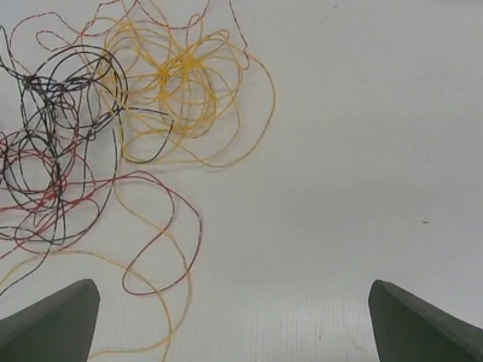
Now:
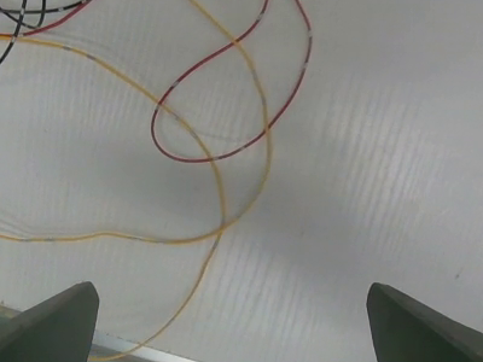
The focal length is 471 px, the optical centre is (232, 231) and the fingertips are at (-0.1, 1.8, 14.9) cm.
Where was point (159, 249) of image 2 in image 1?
[135, 355]
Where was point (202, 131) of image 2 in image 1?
[152, 280]
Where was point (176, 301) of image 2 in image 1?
out of view
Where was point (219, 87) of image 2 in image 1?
[158, 255]
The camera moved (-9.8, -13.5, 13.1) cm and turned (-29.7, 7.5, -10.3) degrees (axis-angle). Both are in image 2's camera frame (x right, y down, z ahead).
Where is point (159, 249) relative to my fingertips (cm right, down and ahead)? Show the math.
Match in image 1: (135, 355)
Lens distortion: small
Corrected for the turn = (135, 355) rotated by (29.7, -7.5, 10.3) degrees = (67, 79)
Parallax in y = 79 - 249 = -170 px
Pixels from centre = 79 - 231 = -152 px
Depth = (focal length × move down - pixels from centre × move ahead) / parallax = (471 × (-13.5) - (-152) × 13.1) / (-170) = (-6358.5 - (-1991.2)) / (-170) = -4367.3 / (-170) = 25.7 cm
Right of the camera = (x - centre x) × depth / focal length = (159 - 232) × 25.7 / 471 = -4.0 cm
Down from the camera = (y - centre y) × depth / focal length = (249 - 231) × 25.7 / 471 = 1.0 cm
Offset = (right, down, depth) - fingertips = (-4.0, 1.0, 25.7) - (-0.1, 1.8, 14.9) = (-3.9, -0.8, 10.8) cm
Between the fingers? no
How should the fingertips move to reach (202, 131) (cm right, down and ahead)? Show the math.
Match in image 1: (152, 280)
Lens distortion: small
Corrected for the turn = (152, 280) rotated by (29.7, -7.5, 10.3) degrees = (90, -3)
Parallax in y = -3 - 131 = -134 px
Pixels from centre = -3 - 231 = -234 px
Depth = (focal length × move down - pixels from centre × move ahead) / parallax = (471 × (-13.5) - (-234) × 13.1) / (-134) = (-6358.5 - (-3065.4)) / (-134) = -3293.1 / (-134) = 24.6 cm
Right of the camera = (x - centre x) × depth / focal length = (202 - 232) × 24.6 / 471 = -1.6 cm
Down from the camera = (y - centre y) × depth / focal length = (131 - 231) × 24.6 / 471 = -5.2 cm
Offset = (right, down, depth) - fingertips = (-1.6, -5.2, 24.6) - (-0.1, 1.8, 14.9) = (-1.5, -7.0, 9.7) cm
Between the fingers? no
